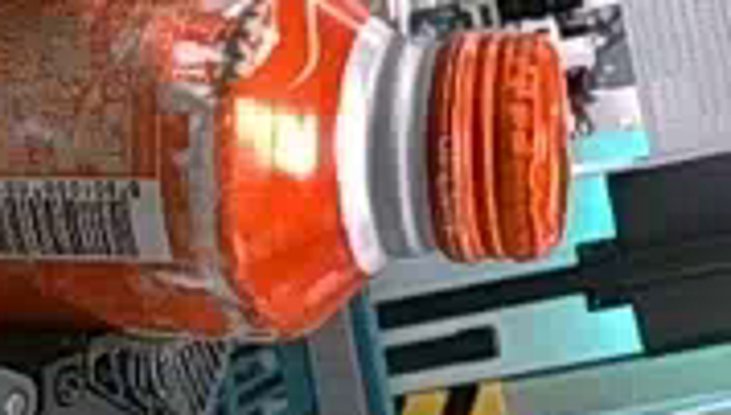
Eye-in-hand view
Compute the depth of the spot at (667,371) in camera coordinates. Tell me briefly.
2.1 m from the camera.

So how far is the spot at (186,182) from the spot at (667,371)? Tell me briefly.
Just about 2.1 m.

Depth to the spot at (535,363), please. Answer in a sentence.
It's 2.2 m away.

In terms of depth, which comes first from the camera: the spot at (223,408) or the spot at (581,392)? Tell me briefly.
The spot at (223,408), it seems.

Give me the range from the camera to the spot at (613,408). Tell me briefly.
Approximately 2.1 m.

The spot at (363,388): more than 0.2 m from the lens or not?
Yes.

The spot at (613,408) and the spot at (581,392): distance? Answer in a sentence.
The distance is about 0.1 m.

